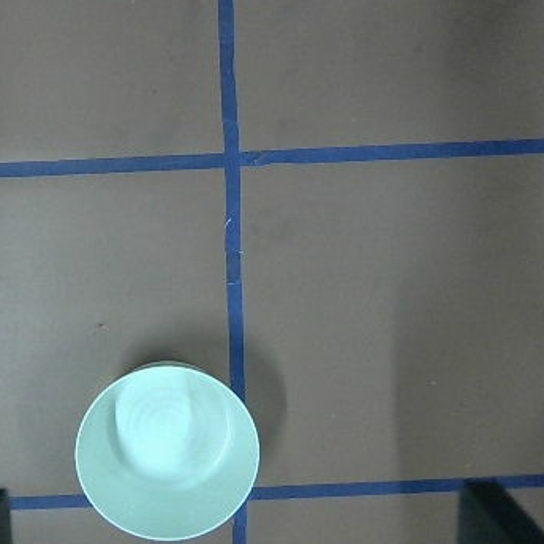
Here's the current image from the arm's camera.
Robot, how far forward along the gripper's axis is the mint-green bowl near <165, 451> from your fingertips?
about 350 mm

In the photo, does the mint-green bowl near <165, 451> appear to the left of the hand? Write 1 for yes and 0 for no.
1

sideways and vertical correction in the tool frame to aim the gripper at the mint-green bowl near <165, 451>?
left by 22 mm, then down by 131 mm

